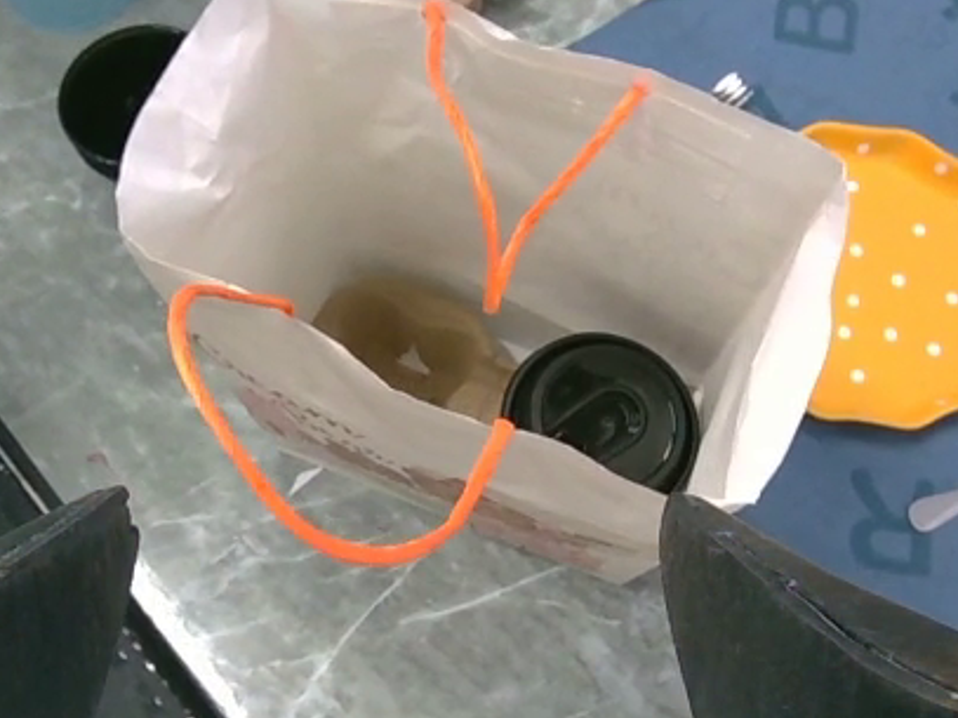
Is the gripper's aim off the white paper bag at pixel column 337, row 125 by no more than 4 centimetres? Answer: No.
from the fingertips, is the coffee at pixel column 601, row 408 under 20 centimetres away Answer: No.
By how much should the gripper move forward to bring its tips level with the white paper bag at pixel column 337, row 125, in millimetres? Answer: 250
